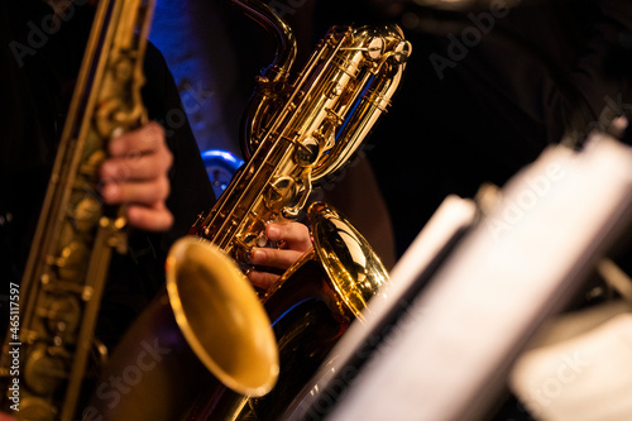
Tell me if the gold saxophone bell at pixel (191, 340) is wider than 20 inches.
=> No
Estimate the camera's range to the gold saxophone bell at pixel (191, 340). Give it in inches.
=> 29.6
